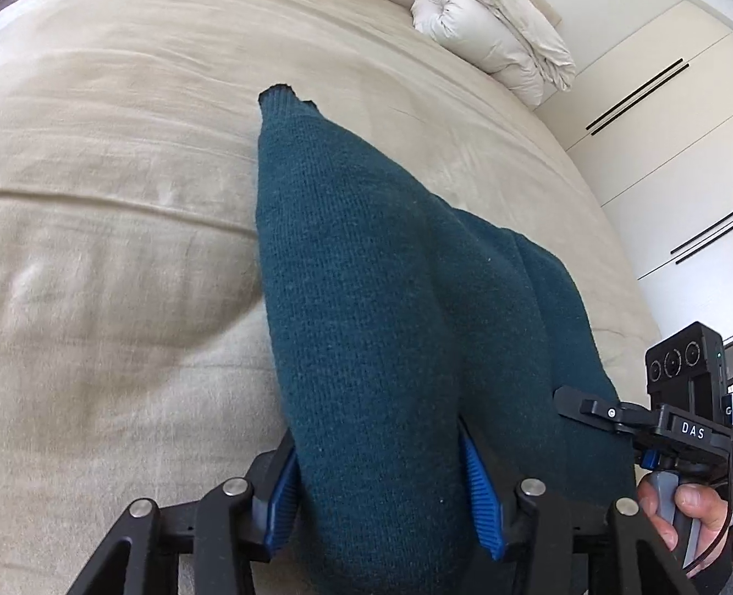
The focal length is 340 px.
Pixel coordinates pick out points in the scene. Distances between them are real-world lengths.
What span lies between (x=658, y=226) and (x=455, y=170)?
1850mm

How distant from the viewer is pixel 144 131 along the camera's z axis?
14.3cm

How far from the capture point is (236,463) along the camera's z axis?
0.101 meters

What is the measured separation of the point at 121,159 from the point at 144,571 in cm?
17.4

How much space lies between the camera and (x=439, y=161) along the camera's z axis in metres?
0.313

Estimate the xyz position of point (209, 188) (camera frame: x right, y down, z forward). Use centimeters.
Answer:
(-7.8, -5.6, 15.0)

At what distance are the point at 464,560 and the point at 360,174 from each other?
148mm

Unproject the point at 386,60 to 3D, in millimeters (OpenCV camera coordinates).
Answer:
(26, -376, 435)

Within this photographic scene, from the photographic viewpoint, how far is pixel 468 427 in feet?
0.328

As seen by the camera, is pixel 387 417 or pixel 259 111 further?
pixel 259 111

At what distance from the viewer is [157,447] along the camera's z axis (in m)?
0.089

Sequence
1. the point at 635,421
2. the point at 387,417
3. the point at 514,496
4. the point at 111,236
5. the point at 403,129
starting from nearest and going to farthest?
the point at 514,496, the point at 387,417, the point at 111,236, the point at 635,421, the point at 403,129

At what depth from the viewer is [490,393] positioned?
0.134 meters

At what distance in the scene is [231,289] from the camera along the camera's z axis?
133 millimetres

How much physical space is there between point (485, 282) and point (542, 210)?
382mm

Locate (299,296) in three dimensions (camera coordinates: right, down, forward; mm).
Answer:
(-21, -1, 105)

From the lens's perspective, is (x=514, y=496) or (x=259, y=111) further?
(x=259, y=111)

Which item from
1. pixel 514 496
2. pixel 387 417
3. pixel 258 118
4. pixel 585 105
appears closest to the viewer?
pixel 514 496

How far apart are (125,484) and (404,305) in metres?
0.111

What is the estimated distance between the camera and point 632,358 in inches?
17.53

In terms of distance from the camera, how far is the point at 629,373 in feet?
1.321

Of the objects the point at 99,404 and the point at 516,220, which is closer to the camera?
the point at 99,404

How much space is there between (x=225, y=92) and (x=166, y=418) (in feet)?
0.709
